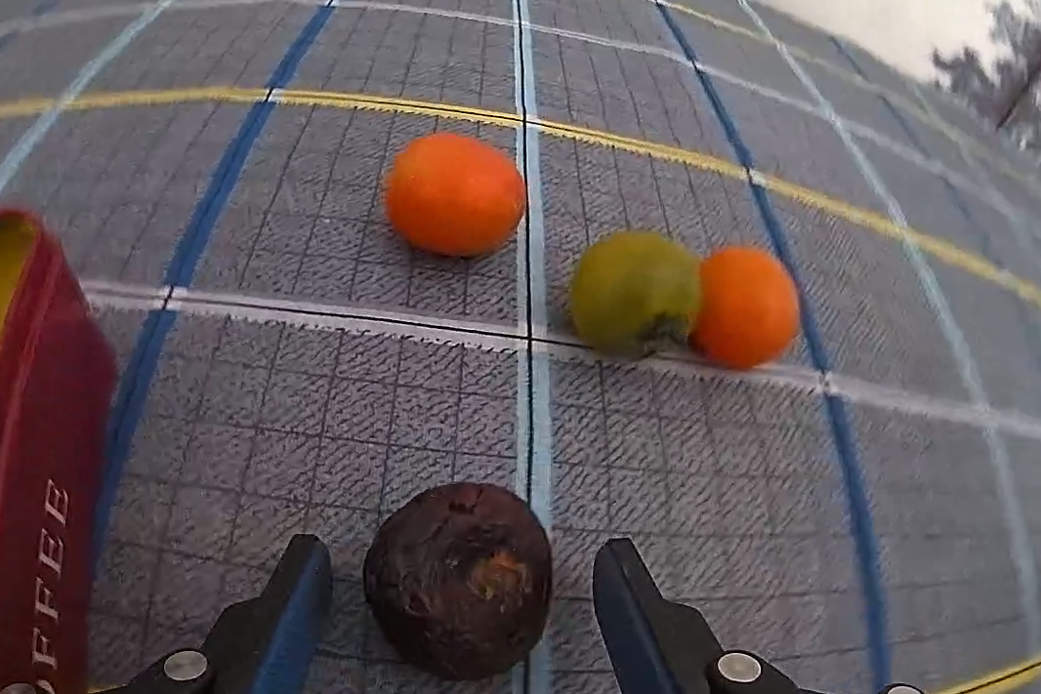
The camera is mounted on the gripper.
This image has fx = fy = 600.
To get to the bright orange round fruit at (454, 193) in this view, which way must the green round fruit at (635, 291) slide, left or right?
Left.
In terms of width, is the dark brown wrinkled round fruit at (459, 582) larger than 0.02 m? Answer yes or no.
Yes.
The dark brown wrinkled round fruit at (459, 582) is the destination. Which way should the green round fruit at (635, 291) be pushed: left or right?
Left.
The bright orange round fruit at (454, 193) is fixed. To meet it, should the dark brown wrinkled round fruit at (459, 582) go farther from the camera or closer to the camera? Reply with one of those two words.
Farther.
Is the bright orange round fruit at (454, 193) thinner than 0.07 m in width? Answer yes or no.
Yes.
